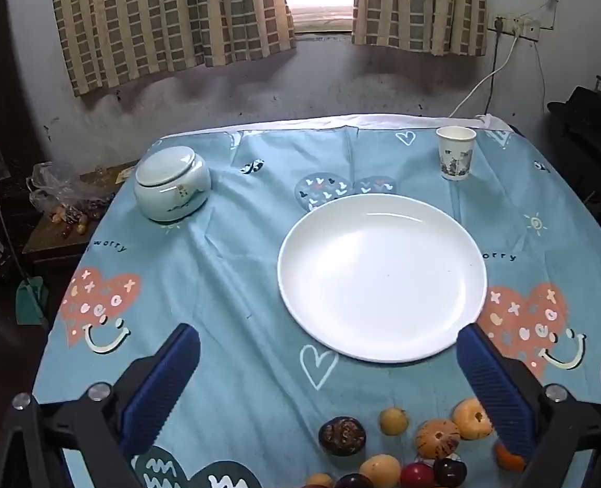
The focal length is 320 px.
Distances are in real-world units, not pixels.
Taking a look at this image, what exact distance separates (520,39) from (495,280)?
110.6 centimetres

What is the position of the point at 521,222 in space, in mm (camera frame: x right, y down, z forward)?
(347, -31, 418)

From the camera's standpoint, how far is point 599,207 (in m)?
0.912

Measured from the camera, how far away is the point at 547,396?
2.27 inches

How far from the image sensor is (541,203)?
1.418ft

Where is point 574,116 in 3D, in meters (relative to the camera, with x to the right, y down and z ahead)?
(1.046, -0.489, 0.820)

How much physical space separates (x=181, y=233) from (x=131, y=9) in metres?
0.937

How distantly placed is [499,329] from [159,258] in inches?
18.51

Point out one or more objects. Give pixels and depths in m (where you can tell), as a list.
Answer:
- lidded pale ceramic jar [171, 183]: 0.461 m
- empty white plate [381, 277]: 0.388 m
- paper cup [455, 153]: 0.476 m
- brown mangosteen [342, 436]: 0.253 m
- low side table [49, 241]

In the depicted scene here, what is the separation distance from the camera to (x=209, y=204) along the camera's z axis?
1.709 feet

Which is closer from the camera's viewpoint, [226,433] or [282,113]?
[226,433]

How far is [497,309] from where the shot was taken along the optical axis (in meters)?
0.334

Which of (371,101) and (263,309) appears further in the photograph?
(371,101)

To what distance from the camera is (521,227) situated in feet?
1.356

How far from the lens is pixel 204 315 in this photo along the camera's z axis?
14.83 inches

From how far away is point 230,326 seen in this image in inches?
14.30

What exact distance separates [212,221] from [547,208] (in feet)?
1.845

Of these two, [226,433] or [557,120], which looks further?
[557,120]
